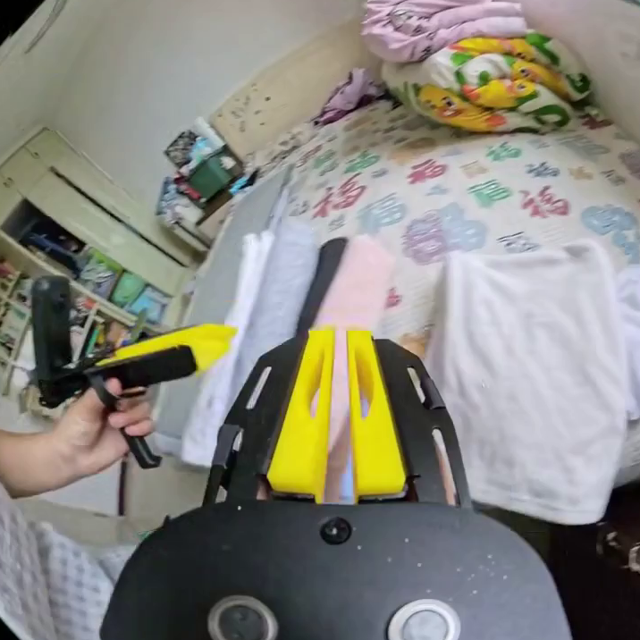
Q1. Which is closer: the surface at (290, 305), the surface at (201, 295)?
A1. the surface at (290, 305)

Q2. Determine the distance from the surface at (290, 305) to the surface at (201, 295). Answer in m. Roughly is fine.
A2. 1.14 metres

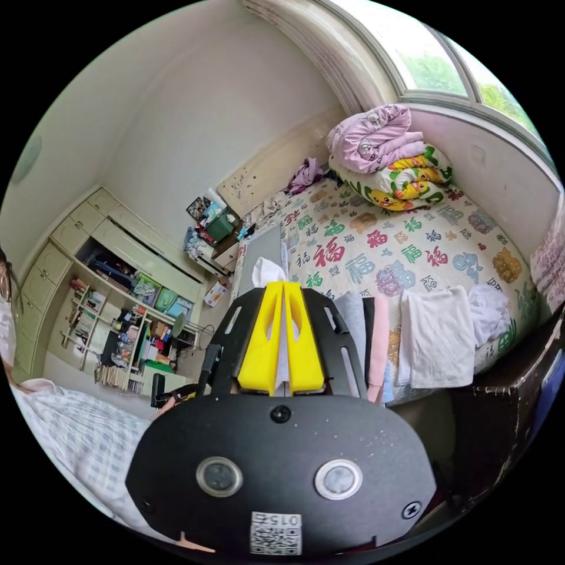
Q3. Which is closer: the surface at (271, 169), the surface at (329, 272)?
A3. the surface at (329, 272)

Q4. Determine the distance from the surface at (219, 205) to the surface at (271, 169). Answer in m. Roughly is fine.
A4. 1.03 metres

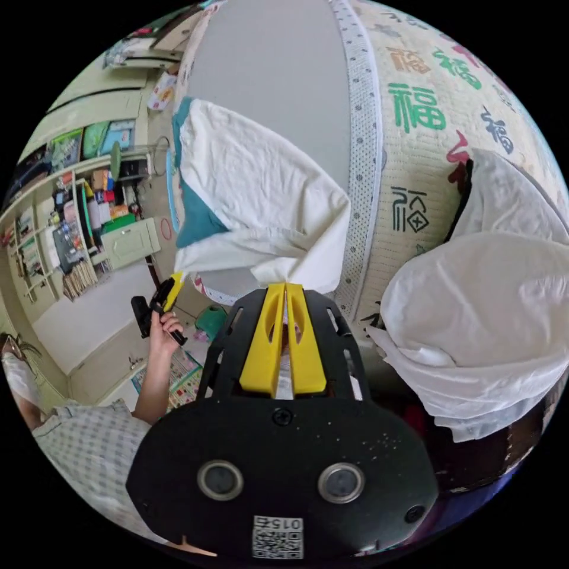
Q5. Which is closer: the surface at (349, 294), the surface at (211, 328)?
A5. the surface at (349, 294)

Q6. Determine the distance from the surface at (374, 240) to the surface at (211, 328). Answer in m. Roughly is fine.
A6. 1.72 metres

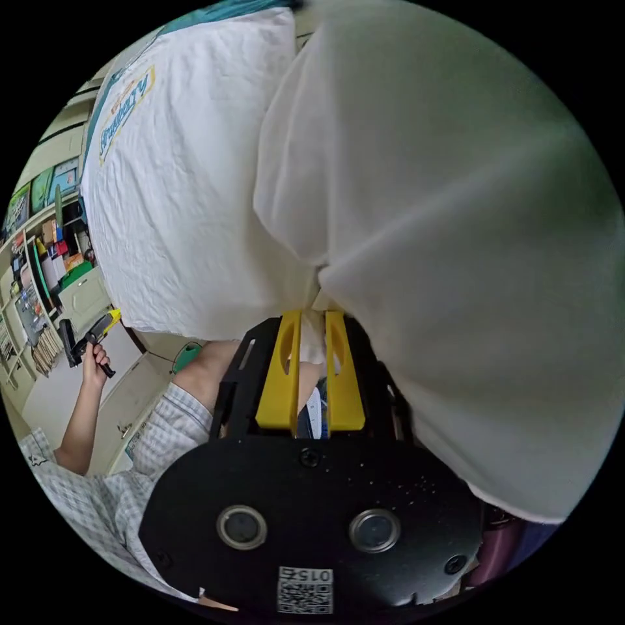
Q7. Which is closer: the surface at (209, 234), the surface at (349, 364)?
A7. the surface at (349, 364)

Q8. Determine the distance from the surface at (222, 281) to the surface at (204, 195). Answer in m. Roughly is fine.
A8. 0.09 metres

